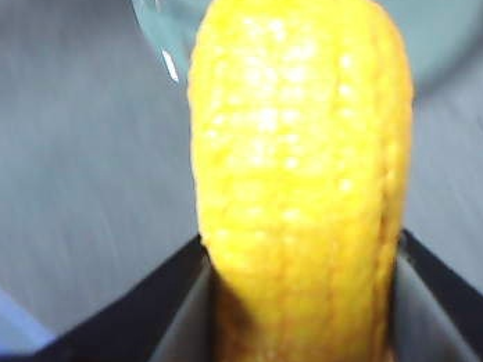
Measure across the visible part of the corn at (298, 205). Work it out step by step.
Physical span ~ 3.6 cm
Edges: (197, 205), (403, 205)
Span in the image = 403 - 197 = 206 px
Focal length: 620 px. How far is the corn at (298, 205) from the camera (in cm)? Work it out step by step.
Depth = focal length * physical span / span in the image = 620 * 3.6 / 206 = 10.8 cm
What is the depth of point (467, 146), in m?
0.400
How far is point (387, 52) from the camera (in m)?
0.108
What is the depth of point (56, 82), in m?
0.445
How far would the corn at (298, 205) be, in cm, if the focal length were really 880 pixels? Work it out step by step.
Depth = focal length * physical span / span in the image = 880 * 3.6 / 206 = 15.4 cm
